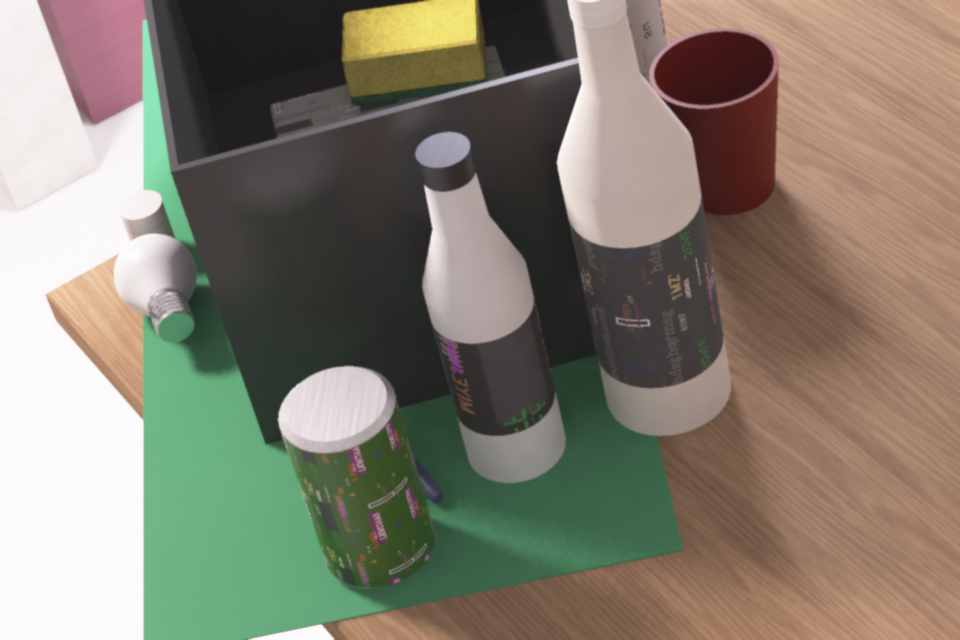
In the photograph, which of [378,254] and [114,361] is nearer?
[378,254]

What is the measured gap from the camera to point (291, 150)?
4.458 feet

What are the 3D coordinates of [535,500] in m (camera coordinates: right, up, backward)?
(0.033, -0.106, -1.422)

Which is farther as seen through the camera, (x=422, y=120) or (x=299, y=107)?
(x=299, y=107)

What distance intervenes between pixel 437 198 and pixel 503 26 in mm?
486

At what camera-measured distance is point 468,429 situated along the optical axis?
1419 millimetres

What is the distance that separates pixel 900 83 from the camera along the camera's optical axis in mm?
1646

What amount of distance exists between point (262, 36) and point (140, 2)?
1.562 metres

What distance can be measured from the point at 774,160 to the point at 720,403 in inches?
8.03

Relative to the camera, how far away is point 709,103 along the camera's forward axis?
1.591 metres

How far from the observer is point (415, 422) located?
1.489 m

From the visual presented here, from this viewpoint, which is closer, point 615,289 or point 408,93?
point 615,289

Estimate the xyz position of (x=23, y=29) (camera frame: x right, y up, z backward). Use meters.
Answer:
(-0.581, 0.370, -3.082)

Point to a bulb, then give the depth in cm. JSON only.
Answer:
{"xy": [158, 283], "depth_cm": 156.6}

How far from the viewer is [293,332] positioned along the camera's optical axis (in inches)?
56.87

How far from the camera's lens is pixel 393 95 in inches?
65.12

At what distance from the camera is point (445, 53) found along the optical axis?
64.32 inches

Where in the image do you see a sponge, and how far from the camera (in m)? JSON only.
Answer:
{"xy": [413, 50], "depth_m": 1.633}

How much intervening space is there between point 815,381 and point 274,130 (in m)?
0.477
